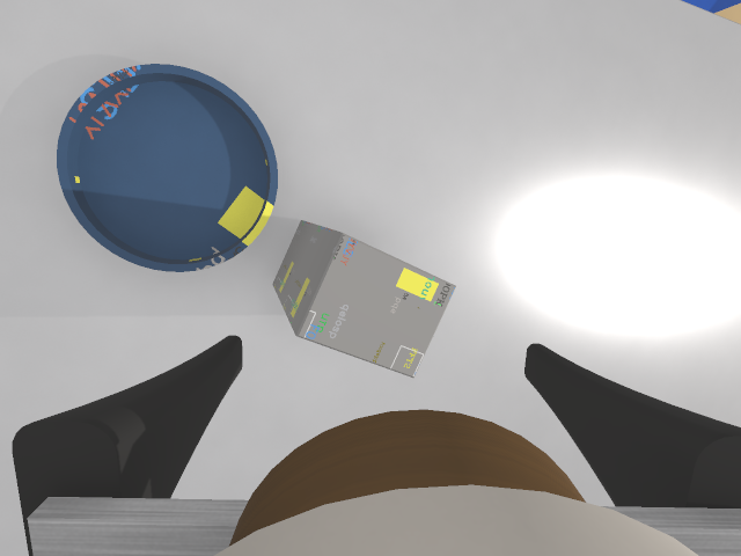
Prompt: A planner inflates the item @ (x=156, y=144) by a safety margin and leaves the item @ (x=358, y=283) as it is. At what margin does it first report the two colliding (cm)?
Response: 2.0 centimeters

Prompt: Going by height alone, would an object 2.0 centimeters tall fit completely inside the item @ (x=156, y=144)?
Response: no

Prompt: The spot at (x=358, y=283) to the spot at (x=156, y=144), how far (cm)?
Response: 15.4 centimeters

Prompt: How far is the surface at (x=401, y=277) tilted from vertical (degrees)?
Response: 90 degrees

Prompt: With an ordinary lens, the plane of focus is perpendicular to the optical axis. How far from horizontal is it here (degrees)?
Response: 20 degrees

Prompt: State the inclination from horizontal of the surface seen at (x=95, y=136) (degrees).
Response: 0 degrees

